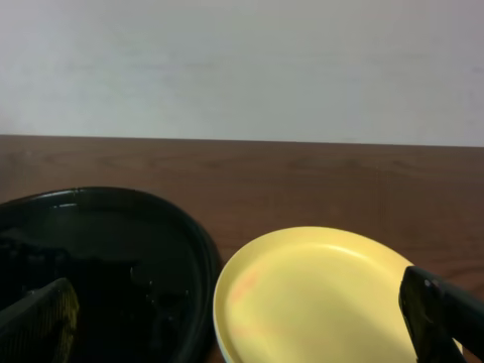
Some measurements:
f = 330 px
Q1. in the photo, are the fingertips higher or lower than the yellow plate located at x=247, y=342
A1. higher

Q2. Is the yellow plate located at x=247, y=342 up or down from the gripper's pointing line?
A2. down

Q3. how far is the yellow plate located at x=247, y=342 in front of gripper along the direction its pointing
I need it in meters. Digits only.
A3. 0.108

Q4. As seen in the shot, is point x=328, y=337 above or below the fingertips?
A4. below

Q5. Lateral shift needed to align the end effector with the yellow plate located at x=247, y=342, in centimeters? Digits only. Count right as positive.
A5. +1.4

